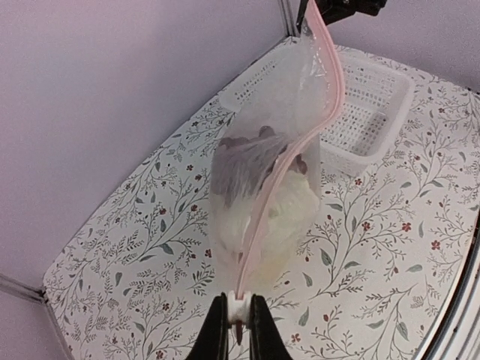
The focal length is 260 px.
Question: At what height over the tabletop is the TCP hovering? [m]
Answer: 0.306

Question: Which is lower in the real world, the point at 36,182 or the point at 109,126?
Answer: point at 109,126

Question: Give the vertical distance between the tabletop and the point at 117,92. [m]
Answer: 0.187

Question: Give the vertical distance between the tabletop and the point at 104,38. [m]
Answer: 0.308

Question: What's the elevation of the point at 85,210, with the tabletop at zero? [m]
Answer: 0.023

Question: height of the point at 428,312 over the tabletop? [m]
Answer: 0.000

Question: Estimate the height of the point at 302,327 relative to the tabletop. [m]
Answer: 0.000

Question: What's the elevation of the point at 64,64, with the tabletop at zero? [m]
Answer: 0.318

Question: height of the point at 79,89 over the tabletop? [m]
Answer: 0.254

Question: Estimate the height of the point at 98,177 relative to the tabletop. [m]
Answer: 0.061

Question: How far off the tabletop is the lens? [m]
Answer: 0.409

